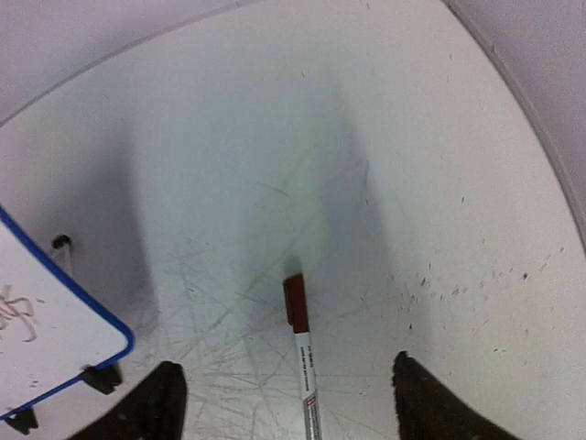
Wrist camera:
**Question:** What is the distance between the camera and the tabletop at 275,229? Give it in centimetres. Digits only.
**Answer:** 24.6

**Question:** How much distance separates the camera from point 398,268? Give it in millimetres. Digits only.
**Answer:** 219

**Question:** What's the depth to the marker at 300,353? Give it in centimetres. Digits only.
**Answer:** 21.2

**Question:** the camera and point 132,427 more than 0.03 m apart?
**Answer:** Yes.

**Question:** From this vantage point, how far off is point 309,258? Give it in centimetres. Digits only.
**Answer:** 23.4

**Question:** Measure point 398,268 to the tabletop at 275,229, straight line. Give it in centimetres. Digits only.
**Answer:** 9.9

